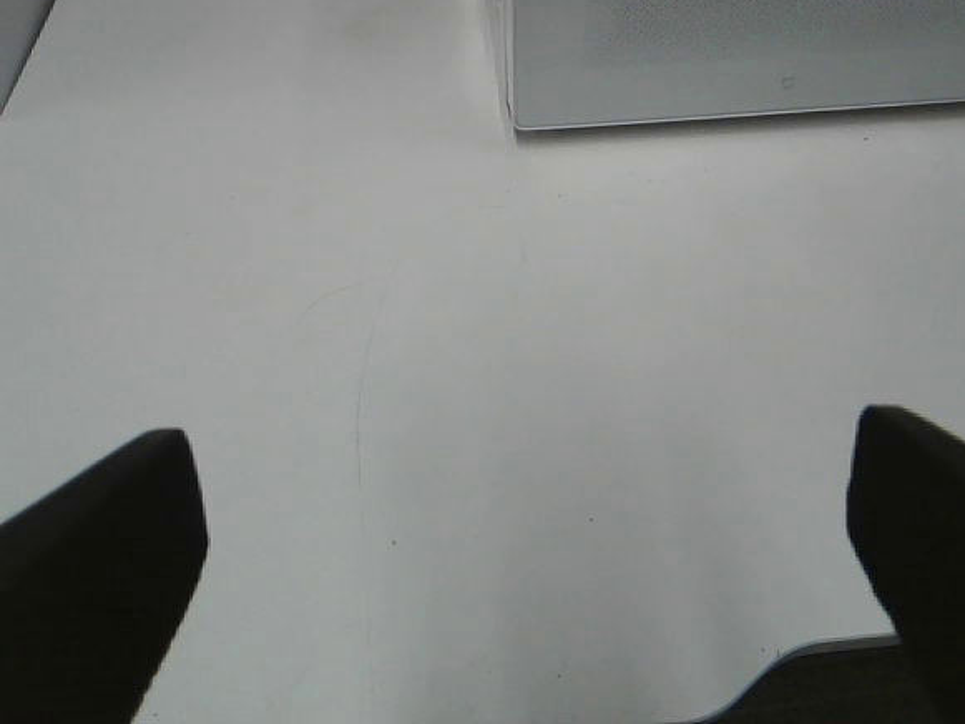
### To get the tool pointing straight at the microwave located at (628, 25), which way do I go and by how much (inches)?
2.6 inches right, then 1.8 inches up

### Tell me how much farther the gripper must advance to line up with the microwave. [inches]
16.0 inches

